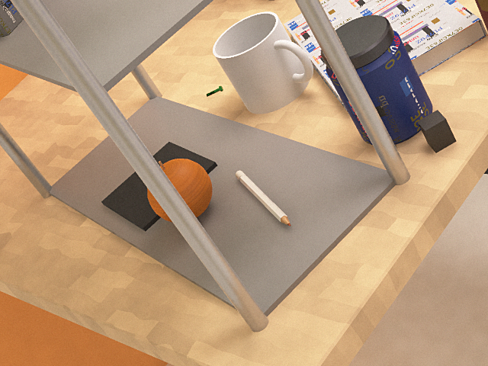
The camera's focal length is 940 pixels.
In camera coordinates, the mug at (264,64) has a depth of 103.9cm.
The distance separating point (201,20) and the pencil at (263,198) is roughly 51.3cm.
Straight-line distance, the block at (437,131) to the mug at (264,64): 25.0cm.
The distance from the camera to point (201,20) is 136.8cm.
The camera's distance to point (437,348) is greater than its distance to the pencil at (263,198) by 59.2cm.
Along the camera's viewing axis, the block at (437,131) is 86.0cm out.
Between point (123,188) and point (290,223), the one lying at greater depth is point (123,188).
